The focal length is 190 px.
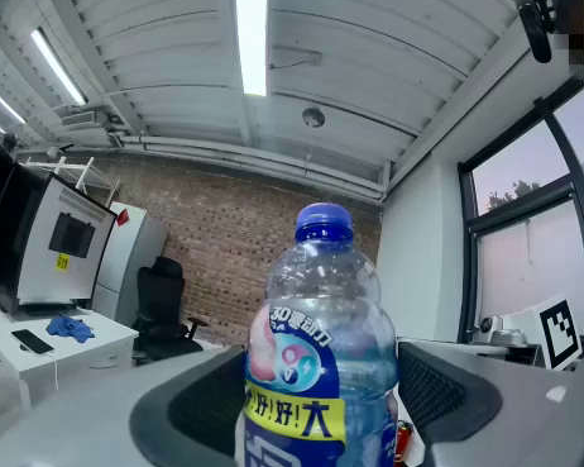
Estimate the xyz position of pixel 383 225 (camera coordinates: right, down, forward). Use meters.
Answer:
(1.202, -0.121, 2.348)

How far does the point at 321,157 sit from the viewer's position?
250.6 centimetres

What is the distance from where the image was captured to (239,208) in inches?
95.78

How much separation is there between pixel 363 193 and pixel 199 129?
2421 millimetres

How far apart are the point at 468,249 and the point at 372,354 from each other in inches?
67.20

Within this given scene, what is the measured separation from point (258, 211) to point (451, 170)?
7.124ft

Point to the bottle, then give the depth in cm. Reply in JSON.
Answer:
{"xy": [312, 314], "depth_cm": 7.0}

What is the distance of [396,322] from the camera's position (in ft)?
4.738

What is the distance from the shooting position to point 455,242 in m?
1.168

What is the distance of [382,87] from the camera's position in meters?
1.386

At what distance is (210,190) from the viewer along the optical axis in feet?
8.219

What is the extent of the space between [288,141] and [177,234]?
1.826 meters

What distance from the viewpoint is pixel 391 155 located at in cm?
206.6

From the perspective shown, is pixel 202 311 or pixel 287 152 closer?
pixel 202 311

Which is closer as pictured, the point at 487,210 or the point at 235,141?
the point at 487,210

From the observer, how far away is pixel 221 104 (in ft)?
6.732

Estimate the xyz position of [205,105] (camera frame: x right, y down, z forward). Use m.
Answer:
(-1.083, -1.565, 2.105)
